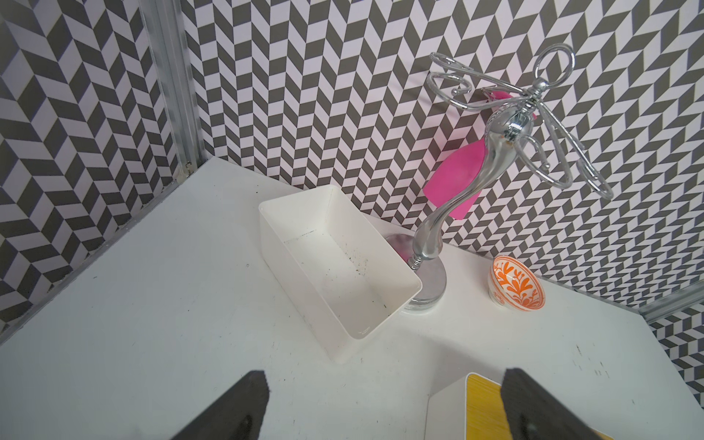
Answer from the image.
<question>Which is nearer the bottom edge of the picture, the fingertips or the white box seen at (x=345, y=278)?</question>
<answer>the fingertips</answer>
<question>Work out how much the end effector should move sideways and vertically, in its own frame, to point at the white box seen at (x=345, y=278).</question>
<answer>left 0.047 meters and down 0.163 meters</answer>
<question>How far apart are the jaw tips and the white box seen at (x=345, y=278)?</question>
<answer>0.330 meters</answer>
